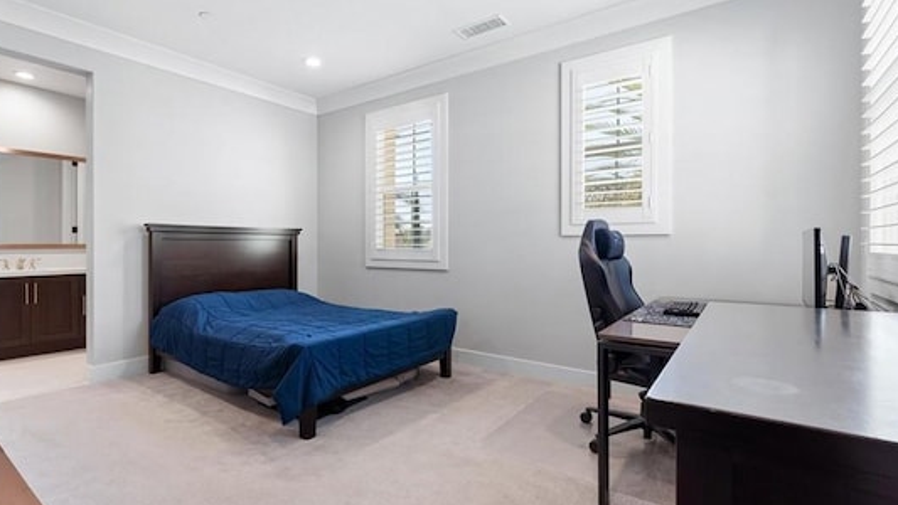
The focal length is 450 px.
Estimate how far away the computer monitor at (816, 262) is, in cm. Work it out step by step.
Endpoints: (815, 227), (814, 307)
Physical size ≈ 29.1 cm
Size in pixels = sqrt((815 - 814)^2 + (307 - 227)^2) = 80 px
Distance = focal length * physical size / size in pixels = 450 * 29.1 / 80 = 163.7 cm
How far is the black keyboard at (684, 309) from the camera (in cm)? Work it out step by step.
Endpoints: (664, 308), (703, 310)
Physical size ≈ 19.6 cm
Size in pixels = sqrt((703 - 664)^2 + (310 - 308)^2) = 39 px
Distance = focal length * physical size / size in pixels = 450 * 19.6 / 39 = 226.2 cm
